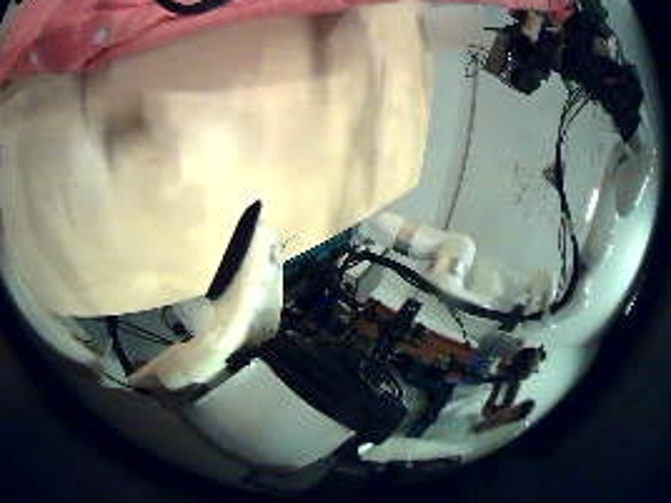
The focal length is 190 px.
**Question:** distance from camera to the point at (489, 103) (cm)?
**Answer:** 65.0 cm.

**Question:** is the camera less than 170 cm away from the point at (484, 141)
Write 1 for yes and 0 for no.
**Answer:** 1

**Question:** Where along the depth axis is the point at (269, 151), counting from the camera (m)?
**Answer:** About 0.198 m.

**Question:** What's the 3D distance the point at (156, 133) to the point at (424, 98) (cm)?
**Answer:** Roughly 73.5 cm.

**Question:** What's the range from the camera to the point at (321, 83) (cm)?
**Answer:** I'd say 18.6 cm.

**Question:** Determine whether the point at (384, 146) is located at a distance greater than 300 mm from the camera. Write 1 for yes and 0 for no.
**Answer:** 1

